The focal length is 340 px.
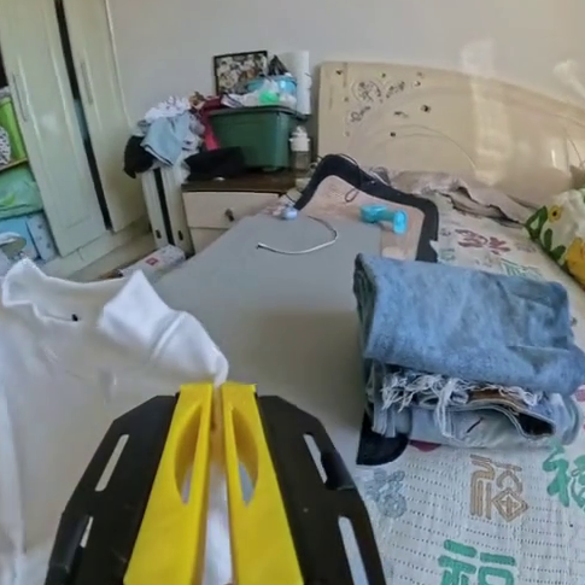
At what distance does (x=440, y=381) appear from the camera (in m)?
0.328

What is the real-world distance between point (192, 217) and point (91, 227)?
0.979 metres

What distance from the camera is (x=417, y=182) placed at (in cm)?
153.9

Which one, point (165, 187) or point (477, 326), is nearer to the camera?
point (477, 326)

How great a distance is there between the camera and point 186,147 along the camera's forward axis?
1793 millimetres

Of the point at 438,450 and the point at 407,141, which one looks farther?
the point at 407,141

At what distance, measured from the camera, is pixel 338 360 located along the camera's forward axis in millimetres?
521

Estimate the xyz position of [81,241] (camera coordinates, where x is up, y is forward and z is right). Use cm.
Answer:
(44.1, 214.6, -145.5)

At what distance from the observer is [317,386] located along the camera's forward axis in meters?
0.467

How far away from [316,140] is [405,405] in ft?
6.047

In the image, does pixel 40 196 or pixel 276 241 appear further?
pixel 40 196

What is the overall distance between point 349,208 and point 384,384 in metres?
1.069

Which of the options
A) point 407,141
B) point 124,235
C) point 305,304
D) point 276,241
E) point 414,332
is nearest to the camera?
point 414,332

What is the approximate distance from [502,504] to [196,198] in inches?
70.02

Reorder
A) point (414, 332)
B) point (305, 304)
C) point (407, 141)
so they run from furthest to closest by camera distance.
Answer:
point (407, 141) → point (305, 304) → point (414, 332)

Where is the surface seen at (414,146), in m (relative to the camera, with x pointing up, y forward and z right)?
(0.782, 1.738, 0.649)

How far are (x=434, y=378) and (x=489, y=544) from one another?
187 mm

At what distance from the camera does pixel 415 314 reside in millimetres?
368

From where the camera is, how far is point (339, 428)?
40.0 cm

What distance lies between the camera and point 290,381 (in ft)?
1.555

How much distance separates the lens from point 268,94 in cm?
164.9

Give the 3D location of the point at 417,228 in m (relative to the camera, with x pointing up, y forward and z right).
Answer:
(0.230, 1.162, 0.427)

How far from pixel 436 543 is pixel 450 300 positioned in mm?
276
